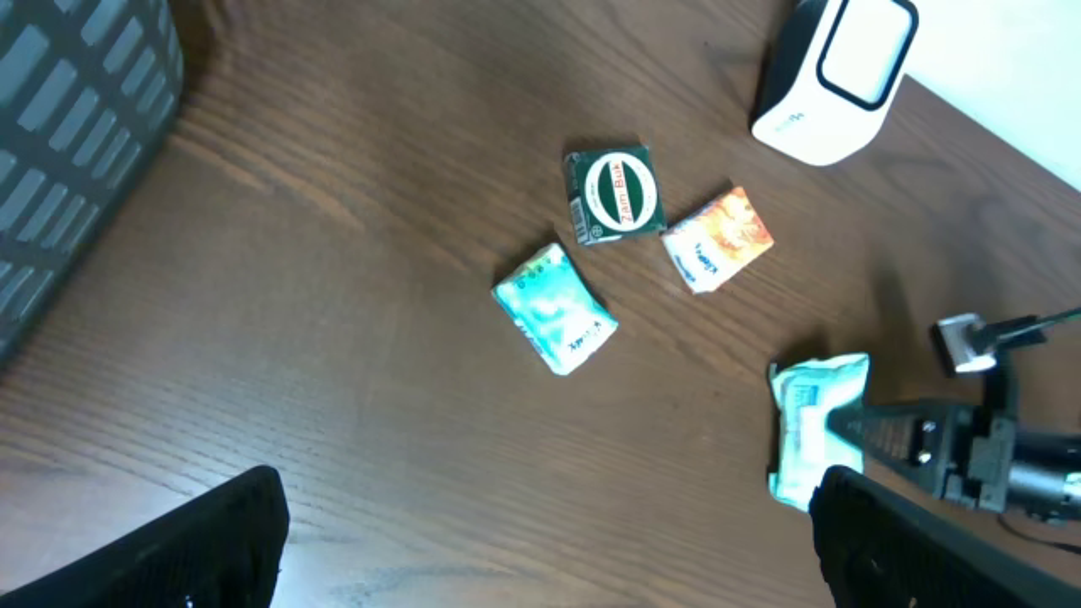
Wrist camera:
**Question:** How long is the teal packet at (549, 304), as best you can tell?
**Answer:** It comes to about 8 centimetres.

**Question:** Planning a pinch grasp on the round label at (620, 184): how wide is it?
**Answer:** Just about 5 centimetres.

**Question:** Checking: how far is the round label at (620, 184) from my camera right now?
**Answer:** I'd estimate 39 centimetres.

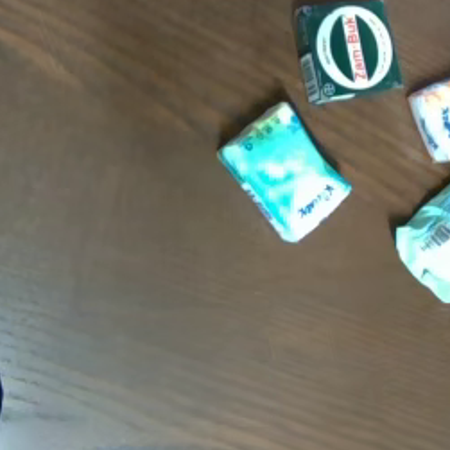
**Question:** Checking: how far is the teal packet at (278, 167) from my camera right now?
**Answer:** I'd estimate 36 centimetres.

